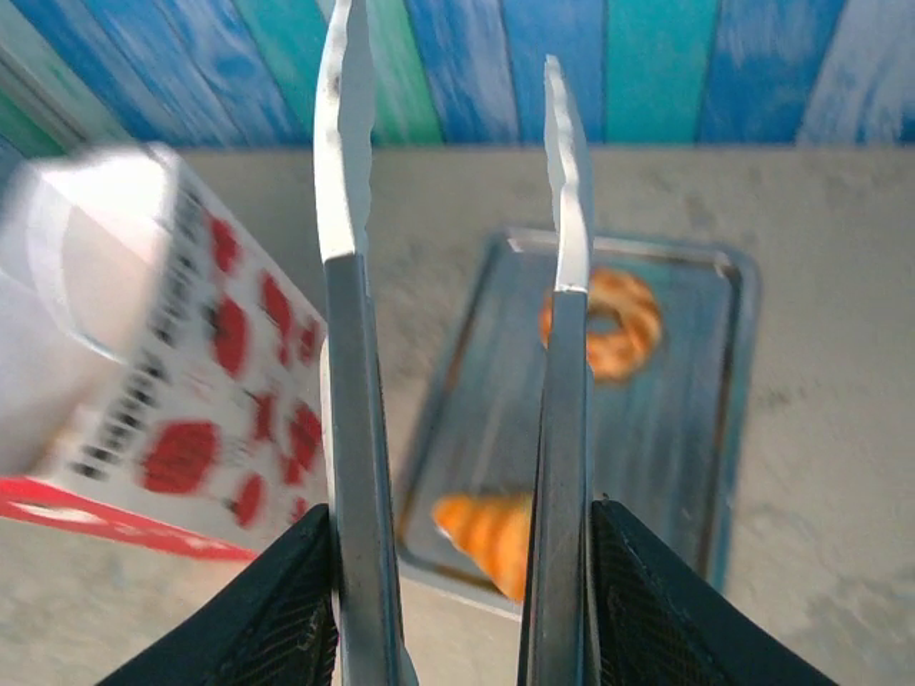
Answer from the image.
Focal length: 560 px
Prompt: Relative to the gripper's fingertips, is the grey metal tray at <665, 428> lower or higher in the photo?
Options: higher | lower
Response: higher

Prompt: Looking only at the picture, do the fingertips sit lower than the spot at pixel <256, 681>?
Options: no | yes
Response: no

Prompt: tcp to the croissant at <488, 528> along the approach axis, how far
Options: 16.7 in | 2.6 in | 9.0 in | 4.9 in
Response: 9.0 in

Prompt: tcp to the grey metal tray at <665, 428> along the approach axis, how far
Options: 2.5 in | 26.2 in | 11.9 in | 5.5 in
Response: 11.9 in

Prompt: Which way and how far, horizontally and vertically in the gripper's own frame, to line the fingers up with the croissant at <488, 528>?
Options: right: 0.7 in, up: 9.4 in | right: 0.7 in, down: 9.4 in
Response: right: 0.7 in, down: 9.4 in

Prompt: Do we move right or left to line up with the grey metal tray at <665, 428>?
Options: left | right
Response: right

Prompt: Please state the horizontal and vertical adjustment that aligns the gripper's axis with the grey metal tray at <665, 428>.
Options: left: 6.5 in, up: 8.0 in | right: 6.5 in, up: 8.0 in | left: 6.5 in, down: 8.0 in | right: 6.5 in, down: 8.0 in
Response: right: 6.5 in, down: 8.0 in

